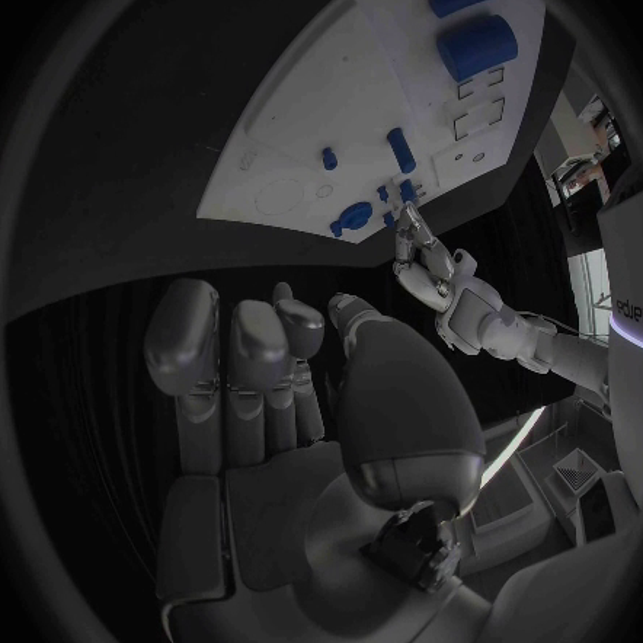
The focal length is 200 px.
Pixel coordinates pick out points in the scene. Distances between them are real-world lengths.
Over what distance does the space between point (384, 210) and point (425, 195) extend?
85 mm

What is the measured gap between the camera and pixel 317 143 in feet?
0.488

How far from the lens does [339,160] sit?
17.9 cm

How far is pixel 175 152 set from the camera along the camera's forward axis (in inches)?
4.41

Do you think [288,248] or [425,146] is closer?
[425,146]

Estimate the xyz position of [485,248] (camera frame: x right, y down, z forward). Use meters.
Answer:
(1.279, -0.478, 1.170)

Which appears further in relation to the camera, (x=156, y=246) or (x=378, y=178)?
(x=378, y=178)

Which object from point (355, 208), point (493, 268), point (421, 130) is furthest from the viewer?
point (493, 268)

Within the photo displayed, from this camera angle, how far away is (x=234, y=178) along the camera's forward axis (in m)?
0.166

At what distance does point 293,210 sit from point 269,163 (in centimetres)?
9.1

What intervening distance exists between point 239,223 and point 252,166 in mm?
94

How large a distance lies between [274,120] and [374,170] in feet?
0.535

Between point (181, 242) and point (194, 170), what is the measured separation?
4.19 inches

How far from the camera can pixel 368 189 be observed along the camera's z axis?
27.0cm

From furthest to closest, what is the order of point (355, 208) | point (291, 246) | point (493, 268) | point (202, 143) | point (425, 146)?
point (493, 268) > point (291, 246) > point (355, 208) > point (425, 146) > point (202, 143)

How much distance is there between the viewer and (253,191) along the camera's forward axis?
194 millimetres

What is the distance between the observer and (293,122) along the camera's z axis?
0.398 ft

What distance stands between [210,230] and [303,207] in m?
0.132

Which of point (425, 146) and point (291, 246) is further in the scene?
point (291, 246)

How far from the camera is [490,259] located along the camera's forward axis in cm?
115.2

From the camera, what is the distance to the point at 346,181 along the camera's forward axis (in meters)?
0.215

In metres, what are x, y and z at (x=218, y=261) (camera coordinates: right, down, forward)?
(-0.179, -0.086, 0.309)

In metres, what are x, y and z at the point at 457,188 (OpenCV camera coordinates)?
(0.295, -0.237, 0.328)
